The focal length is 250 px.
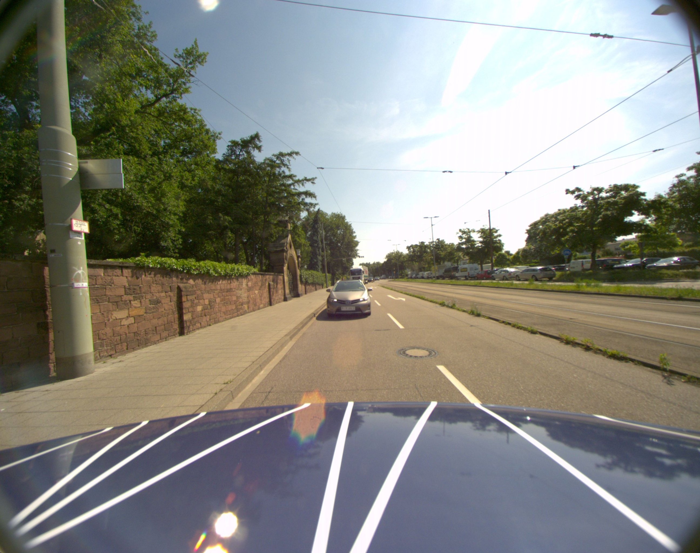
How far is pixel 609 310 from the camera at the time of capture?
27.7ft

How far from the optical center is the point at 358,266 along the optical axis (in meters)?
49.5

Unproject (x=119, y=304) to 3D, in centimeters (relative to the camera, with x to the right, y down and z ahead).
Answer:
(-490, 54, 519)

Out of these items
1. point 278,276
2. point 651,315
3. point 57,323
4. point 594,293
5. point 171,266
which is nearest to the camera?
point 57,323

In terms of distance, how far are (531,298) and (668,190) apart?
65.4 feet

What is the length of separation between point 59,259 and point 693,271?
168 feet

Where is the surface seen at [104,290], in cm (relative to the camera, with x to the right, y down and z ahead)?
(-491, 23, 490)

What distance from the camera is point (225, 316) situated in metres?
9.33

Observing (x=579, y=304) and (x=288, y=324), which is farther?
(x=579, y=304)

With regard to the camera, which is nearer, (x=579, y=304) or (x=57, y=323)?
(x=57, y=323)

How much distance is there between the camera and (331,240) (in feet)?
181

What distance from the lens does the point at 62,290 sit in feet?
13.8

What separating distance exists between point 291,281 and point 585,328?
1824cm

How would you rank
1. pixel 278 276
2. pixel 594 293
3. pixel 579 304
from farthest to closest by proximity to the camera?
pixel 278 276, pixel 594 293, pixel 579 304

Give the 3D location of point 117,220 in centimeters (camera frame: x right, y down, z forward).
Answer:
(-1056, -265, 1109)

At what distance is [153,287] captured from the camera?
20.1ft

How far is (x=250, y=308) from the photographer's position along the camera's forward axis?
11.6m

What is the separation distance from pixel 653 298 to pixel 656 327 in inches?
200

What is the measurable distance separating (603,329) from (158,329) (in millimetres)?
11243

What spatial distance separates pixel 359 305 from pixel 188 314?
5708 mm

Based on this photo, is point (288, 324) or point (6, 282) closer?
point (6, 282)

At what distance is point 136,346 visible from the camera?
5544 mm

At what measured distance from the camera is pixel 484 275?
1443 inches
